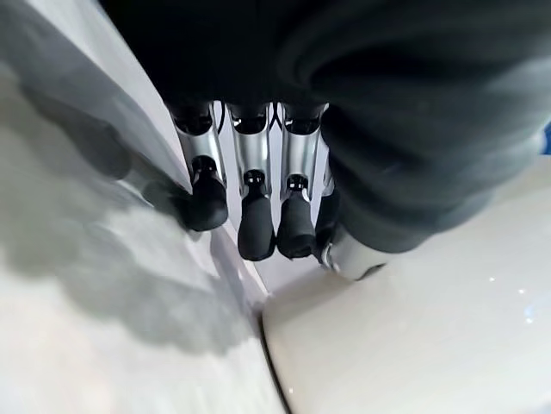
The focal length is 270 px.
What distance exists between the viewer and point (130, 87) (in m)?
0.139

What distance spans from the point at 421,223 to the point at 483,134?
0.084 ft

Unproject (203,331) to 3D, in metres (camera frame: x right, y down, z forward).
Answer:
(-0.025, 0.035, 0.086)

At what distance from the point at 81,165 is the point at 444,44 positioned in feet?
0.251

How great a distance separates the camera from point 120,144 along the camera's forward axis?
0.090 m

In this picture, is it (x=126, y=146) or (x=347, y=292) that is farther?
(x=347, y=292)

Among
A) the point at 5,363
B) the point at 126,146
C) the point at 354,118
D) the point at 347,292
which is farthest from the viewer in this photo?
the point at 347,292

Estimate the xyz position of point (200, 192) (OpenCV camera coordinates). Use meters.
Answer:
(-0.036, -0.013, 0.120)

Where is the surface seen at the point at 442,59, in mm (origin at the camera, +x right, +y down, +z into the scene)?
(26, -26, 44)

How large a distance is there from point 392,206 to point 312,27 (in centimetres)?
4.3

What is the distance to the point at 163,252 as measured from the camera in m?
0.084

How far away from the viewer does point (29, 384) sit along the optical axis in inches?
1.32

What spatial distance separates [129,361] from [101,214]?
33 millimetres

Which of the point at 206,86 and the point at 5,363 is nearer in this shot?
the point at 5,363

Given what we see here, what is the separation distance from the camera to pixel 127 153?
0.093 meters

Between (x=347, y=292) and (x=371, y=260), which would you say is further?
(x=347, y=292)

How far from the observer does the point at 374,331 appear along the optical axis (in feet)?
0.471

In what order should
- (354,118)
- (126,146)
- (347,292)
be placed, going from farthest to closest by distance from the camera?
(347,292), (126,146), (354,118)

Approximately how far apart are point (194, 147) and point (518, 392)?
187mm

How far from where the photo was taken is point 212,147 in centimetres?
11.9

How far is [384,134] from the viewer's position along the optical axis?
5.8 cm

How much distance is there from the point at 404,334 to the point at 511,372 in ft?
0.163

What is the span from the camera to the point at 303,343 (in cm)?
14.6
